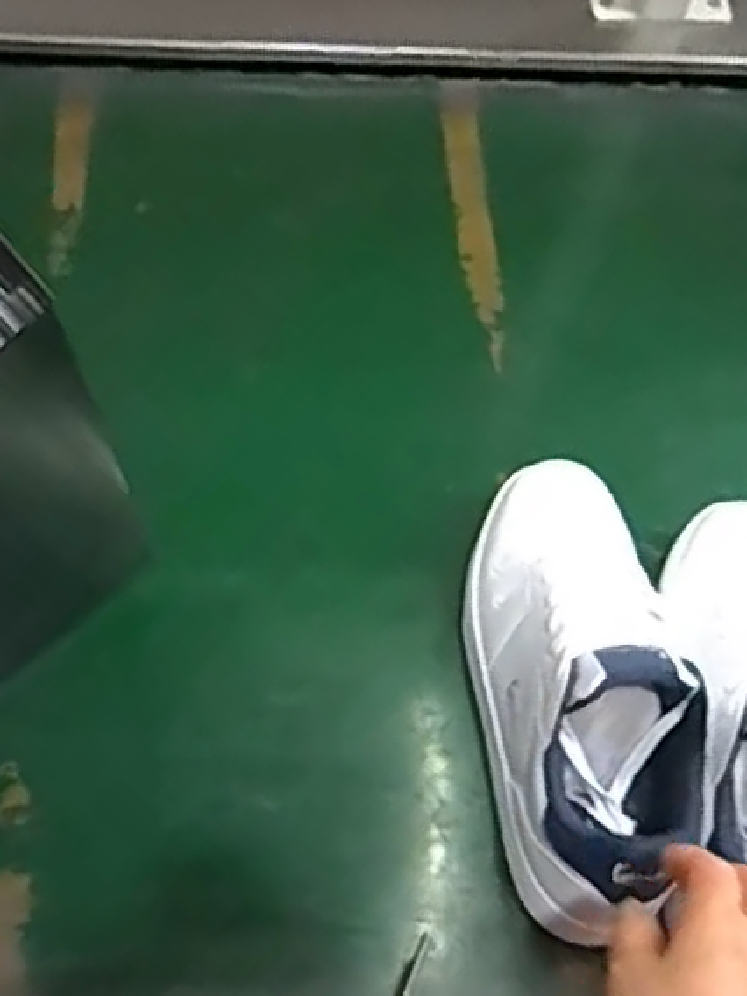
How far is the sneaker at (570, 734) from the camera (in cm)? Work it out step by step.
Opposite edges: (517, 469), (607, 941)
Real size across the view ≈ 26.1 cm
Apparent size = √((607 - 517)² + (941 - 469)²) = 481 px
Focal length ≈ 1120 px
Distance = focal length · real size / apparent size = 1120 · 26.1 / 481 = 60.8 cm
